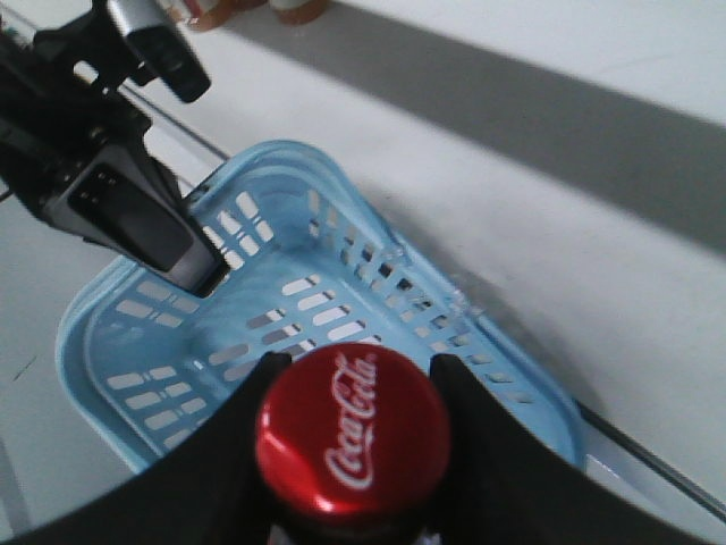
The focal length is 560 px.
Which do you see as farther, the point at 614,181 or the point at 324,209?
the point at 614,181

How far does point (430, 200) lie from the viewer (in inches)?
18.53

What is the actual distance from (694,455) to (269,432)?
1.059 feet

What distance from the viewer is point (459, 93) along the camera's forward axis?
53.5 cm

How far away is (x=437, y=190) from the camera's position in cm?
47.5

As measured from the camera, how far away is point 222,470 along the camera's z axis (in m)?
0.075

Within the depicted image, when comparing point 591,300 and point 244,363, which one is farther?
point 244,363

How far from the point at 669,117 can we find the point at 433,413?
0.458 meters

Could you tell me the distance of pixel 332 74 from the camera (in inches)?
23.78

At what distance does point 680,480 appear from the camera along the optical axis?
31.0 cm

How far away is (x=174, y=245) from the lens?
9.93 inches

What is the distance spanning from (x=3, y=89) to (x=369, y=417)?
24.0 cm

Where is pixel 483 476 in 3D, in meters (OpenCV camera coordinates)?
(0.015, 0.028, 0.071)

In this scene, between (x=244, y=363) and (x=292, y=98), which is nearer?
(x=244, y=363)

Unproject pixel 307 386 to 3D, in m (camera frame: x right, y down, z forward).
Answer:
(-0.008, 0.019, 0.079)

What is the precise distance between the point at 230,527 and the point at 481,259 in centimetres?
37.8

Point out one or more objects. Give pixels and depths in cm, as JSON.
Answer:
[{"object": "basket", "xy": [171, 342], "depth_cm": 41.8}]

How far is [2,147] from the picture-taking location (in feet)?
0.816
